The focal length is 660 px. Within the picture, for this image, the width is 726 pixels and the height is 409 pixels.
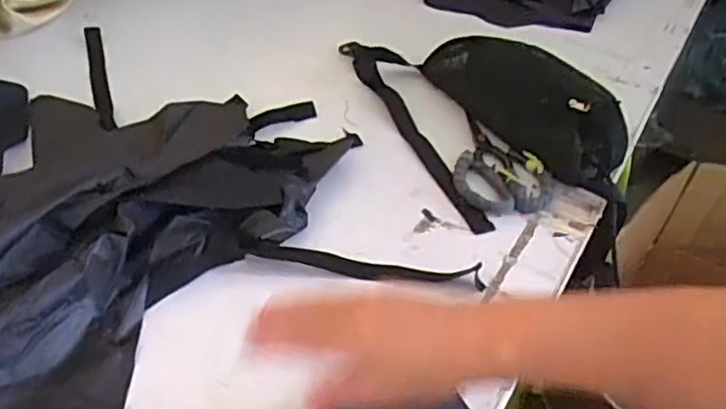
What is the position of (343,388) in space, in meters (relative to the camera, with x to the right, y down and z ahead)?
(-0.012, 0.116, 0.414)

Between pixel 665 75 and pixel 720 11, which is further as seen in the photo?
pixel 720 11

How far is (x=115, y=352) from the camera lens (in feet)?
1.716

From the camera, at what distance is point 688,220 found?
1169mm

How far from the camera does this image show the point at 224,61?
3.201ft

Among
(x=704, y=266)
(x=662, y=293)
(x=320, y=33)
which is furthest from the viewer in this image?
(x=704, y=266)

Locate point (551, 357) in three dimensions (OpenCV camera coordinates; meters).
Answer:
(0.113, 0.092, 0.394)

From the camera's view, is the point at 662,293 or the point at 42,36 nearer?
the point at 662,293

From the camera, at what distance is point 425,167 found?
707mm

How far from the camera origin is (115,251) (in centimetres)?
53.6

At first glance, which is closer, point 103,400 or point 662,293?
point 662,293

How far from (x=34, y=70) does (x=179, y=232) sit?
415 millimetres

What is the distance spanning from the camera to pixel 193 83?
1.002m

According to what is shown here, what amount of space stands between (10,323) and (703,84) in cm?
176.7

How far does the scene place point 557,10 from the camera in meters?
1.009

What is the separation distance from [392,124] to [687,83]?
1.286 m

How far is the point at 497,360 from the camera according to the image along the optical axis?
399 mm

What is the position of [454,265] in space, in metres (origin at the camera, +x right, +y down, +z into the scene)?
(0.086, 0.057, 0.620)

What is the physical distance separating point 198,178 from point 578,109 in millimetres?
404

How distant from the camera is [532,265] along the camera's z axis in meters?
0.622

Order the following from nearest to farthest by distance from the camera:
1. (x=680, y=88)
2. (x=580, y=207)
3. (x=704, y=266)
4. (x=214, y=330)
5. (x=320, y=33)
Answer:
1. (x=214, y=330)
2. (x=580, y=207)
3. (x=320, y=33)
4. (x=704, y=266)
5. (x=680, y=88)

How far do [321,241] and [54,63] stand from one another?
479 millimetres

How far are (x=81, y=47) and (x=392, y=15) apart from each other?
46.9cm
